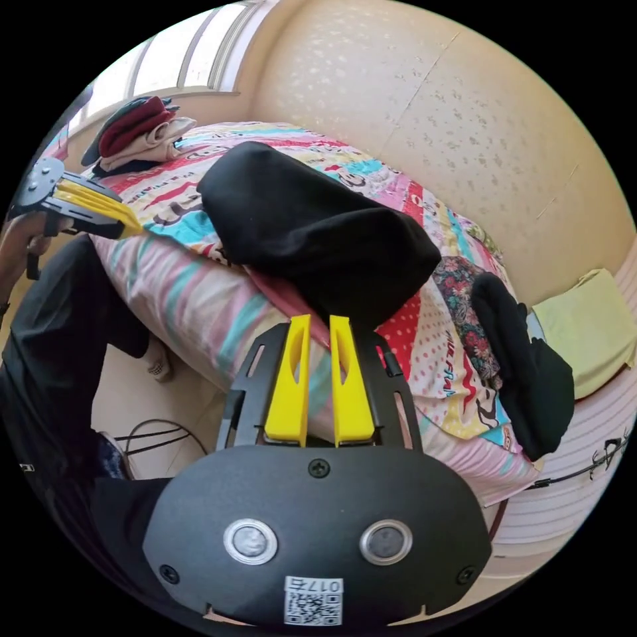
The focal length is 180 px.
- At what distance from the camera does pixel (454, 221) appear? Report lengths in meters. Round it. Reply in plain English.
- About 1.10 m from the camera.
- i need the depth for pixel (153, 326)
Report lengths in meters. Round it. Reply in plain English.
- I'd estimate 0.26 m.
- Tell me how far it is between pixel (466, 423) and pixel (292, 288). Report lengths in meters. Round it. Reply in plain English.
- It's about 0.39 m.
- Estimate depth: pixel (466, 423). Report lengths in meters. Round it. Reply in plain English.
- The camera is 0.25 m from pixel (466, 423).
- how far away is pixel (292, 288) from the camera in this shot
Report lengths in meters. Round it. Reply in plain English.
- 0.25 m, roughly.
